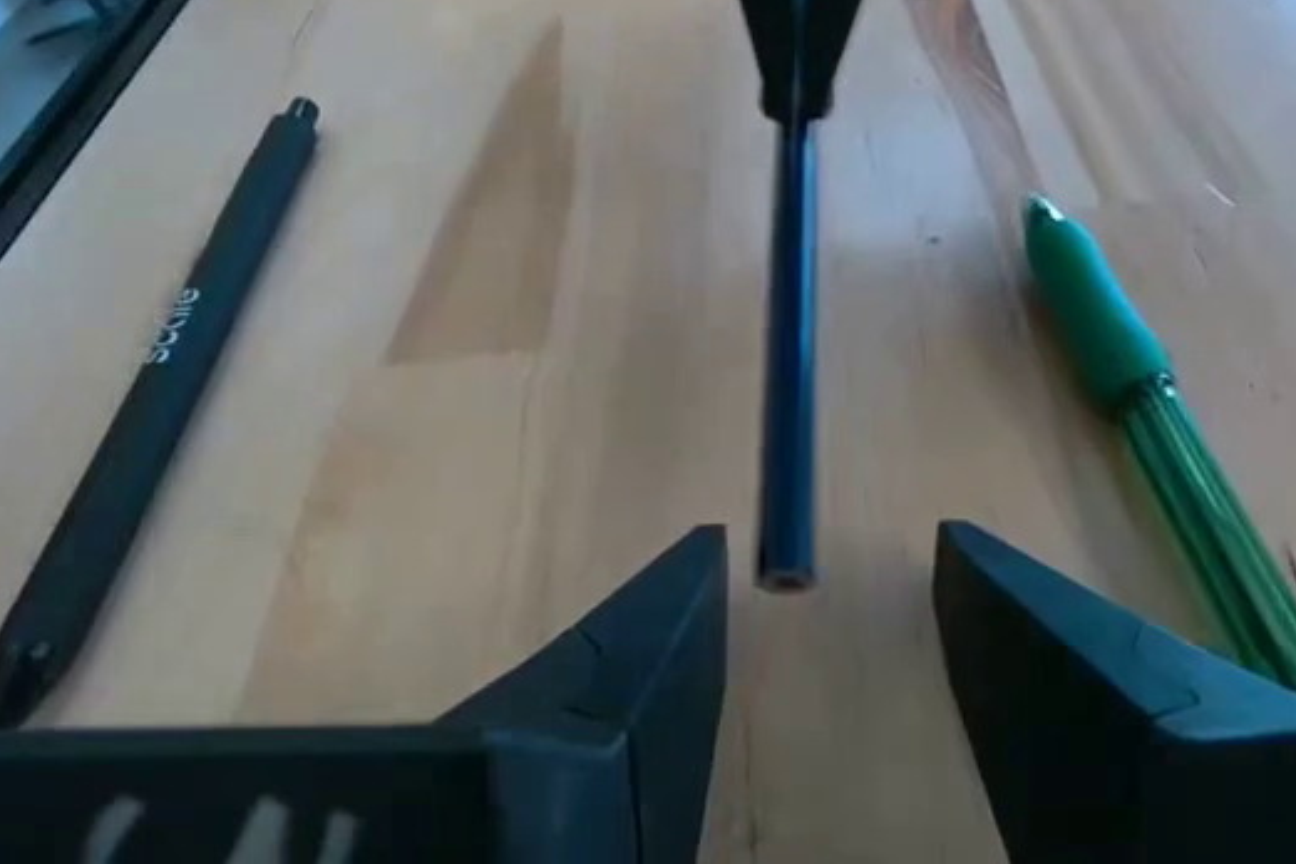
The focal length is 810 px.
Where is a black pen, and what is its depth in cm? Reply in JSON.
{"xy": [63, 594], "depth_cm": 12.2}
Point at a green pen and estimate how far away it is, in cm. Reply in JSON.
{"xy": [1111, 341], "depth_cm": 12.1}
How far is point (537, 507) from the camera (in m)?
0.127
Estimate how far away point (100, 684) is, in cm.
11.9
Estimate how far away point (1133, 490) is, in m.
0.116
